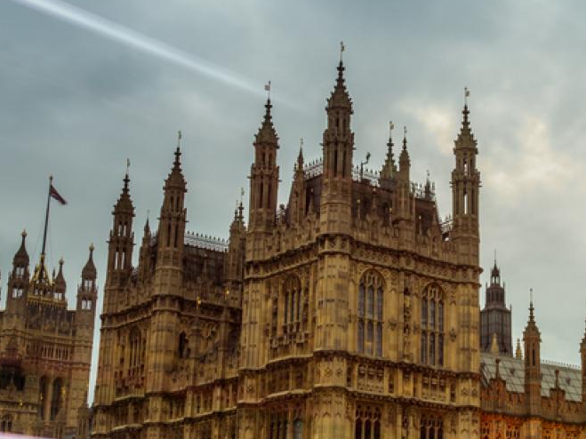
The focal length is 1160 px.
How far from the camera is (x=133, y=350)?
5784 centimetres

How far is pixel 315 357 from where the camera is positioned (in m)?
43.9

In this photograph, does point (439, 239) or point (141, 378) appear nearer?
point (439, 239)

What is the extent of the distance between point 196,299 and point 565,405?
18143 mm

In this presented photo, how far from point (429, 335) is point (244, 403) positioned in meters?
7.80

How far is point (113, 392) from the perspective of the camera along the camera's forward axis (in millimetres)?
58027

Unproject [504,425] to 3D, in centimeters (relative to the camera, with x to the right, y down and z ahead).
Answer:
(877, 860, 4760)

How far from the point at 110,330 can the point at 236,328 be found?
7.78 metres

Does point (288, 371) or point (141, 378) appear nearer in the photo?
point (288, 371)

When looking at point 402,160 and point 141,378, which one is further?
point 141,378

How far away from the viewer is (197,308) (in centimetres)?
5620

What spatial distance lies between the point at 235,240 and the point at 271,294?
8.59 meters

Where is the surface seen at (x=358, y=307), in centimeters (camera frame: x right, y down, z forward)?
(255, 342, 4485)

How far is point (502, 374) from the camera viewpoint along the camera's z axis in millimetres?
55038

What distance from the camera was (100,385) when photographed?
58642mm

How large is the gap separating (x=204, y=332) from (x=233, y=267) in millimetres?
3344

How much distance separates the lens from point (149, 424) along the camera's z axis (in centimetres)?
5371

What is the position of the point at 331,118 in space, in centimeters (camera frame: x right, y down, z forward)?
(157, -404, 4701)

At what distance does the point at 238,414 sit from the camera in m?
47.7

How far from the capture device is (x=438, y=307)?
47006 millimetres

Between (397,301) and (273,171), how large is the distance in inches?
333
